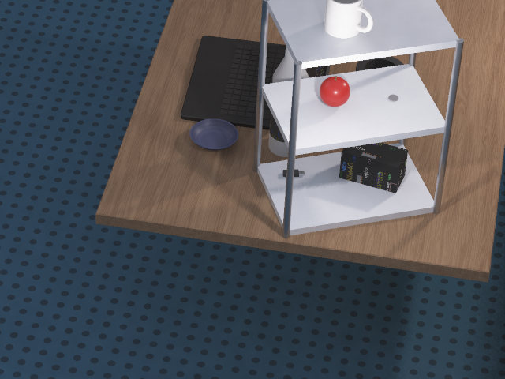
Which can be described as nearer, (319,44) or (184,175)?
(319,44)

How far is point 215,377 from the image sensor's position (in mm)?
4419

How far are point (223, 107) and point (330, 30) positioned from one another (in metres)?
0.571

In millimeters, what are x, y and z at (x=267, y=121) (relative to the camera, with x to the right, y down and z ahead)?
(34, -148, 4146)

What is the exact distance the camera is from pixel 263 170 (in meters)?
4.013

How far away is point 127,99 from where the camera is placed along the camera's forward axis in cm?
520.4

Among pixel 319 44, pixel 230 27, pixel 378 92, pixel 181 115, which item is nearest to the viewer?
pixel 319 44

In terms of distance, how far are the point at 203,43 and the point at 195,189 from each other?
1.645 ft

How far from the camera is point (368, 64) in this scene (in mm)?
4274

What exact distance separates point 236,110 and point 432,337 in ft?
2.622

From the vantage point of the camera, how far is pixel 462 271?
12.582 ft

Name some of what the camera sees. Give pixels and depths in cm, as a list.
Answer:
- bowl (214, 134): 411.7 cm
- mug (346, 18): 363.2 cm

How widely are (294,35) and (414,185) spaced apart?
0.514m

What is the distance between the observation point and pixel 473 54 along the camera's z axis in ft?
14.406

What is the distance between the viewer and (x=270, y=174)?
4.004m

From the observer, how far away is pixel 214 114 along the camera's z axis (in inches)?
163.67

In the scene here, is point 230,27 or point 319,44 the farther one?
point 230,27

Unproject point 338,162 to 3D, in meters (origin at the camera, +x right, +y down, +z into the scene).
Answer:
(0.183, -0.058, 4.046)
